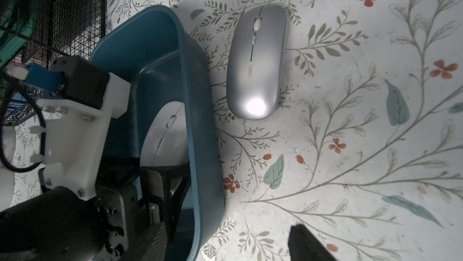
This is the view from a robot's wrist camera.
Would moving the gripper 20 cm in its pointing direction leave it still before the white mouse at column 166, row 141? No
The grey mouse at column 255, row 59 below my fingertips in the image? No.
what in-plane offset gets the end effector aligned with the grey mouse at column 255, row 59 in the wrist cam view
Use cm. Just 2.4 cm to the right and 5.7 cm up.
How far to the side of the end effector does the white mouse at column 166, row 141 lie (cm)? Around 6.4 cm to the left.
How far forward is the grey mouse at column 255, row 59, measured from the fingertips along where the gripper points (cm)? 13.1 cm more.
